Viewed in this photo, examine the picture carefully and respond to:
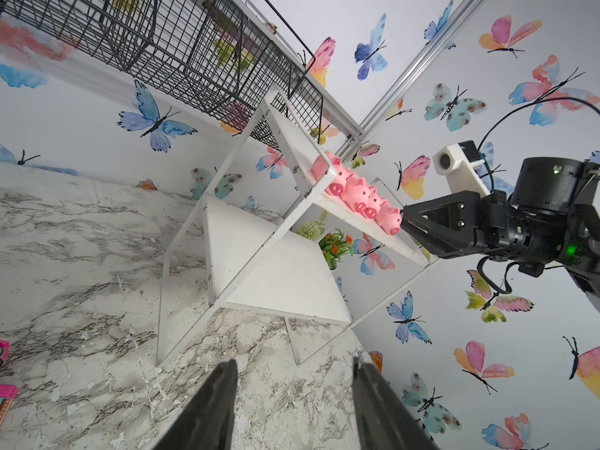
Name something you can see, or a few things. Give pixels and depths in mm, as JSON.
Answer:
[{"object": "small plant", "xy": [335, 241], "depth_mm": 686}]

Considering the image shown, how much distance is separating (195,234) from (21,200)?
0.281 meters

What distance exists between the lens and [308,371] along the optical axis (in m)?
0.547

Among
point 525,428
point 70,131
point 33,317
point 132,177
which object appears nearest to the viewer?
point 33,317

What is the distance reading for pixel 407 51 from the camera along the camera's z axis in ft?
2.313

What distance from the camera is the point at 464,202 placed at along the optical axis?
0.958 feet

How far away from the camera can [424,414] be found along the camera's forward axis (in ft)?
2.370

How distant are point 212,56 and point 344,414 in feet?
2.325

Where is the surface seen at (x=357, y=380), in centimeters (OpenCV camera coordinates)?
(1.8, 4.7, 8.1)

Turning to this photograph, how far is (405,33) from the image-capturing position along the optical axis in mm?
659

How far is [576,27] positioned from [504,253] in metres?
0.650

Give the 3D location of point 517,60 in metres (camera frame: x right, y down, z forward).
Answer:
(0.528, -0.374, 0.634)

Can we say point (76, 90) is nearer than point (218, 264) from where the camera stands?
No

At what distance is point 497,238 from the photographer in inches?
10.57

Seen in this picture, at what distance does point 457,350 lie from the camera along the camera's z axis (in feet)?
2.257

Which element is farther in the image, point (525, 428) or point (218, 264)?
point (525, 428)

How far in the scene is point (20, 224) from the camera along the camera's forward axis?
34.9cm

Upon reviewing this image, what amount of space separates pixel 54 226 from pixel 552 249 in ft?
2.196
